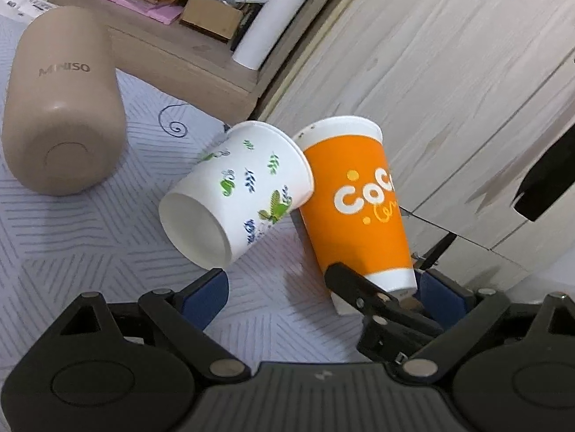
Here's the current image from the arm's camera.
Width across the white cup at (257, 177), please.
roughly 5.5 centimeters
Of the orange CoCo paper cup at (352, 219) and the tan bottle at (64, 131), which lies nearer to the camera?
It looks like the tan bottle is nearer.
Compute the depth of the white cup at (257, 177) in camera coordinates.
I'd estimate 16.9 centimeters.
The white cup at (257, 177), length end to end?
I'd put the white cup at (257, 177) at 9.1 centimeters.
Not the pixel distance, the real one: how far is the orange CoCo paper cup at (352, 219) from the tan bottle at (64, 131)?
16.9 centimeters or so.
